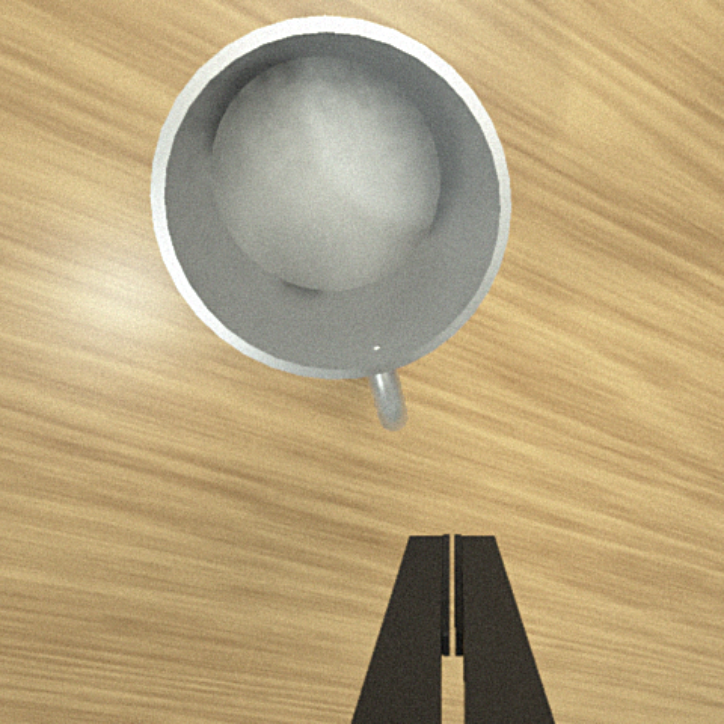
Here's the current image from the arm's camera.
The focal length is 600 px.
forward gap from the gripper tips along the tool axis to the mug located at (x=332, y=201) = 135 millimetres
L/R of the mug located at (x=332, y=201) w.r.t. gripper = Left
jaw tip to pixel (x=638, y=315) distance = 182 millimetres
